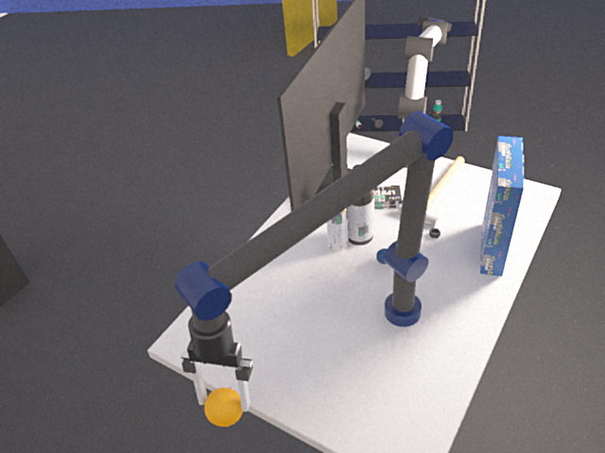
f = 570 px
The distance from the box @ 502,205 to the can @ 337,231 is 0.4m.
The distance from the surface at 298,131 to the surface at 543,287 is 1.5m.
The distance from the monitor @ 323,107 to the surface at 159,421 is 1.3m.
